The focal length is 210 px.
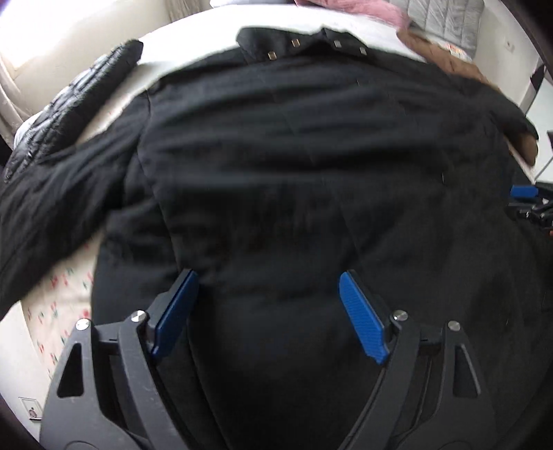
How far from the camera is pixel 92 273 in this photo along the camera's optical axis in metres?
0.124

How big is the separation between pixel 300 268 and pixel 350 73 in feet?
0.837

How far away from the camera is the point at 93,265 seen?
12.7 cm

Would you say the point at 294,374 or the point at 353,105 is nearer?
the point at 294,374

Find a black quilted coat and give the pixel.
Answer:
[75, 104]

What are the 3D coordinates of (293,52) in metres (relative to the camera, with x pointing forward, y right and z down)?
(0.236, 0.037, -0.238)

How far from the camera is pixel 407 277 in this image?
112 millimetres

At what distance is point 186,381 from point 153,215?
106 millimetres

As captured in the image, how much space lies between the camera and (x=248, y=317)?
107mm

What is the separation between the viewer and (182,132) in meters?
0.155

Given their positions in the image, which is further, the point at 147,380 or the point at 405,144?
the point at 405,144

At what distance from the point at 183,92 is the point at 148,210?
15.1 centimetres

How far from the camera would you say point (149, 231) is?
0.409ft

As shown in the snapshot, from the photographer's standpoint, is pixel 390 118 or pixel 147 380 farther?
pixel 390 118

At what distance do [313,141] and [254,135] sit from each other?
4.5cm

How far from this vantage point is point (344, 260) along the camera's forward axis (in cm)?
11.6

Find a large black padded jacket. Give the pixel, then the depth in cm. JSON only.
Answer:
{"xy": [293, 145], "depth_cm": 14.9}

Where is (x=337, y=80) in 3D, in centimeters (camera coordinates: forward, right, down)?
(20.4, 8.1, -16.2)

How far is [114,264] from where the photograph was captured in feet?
0.395
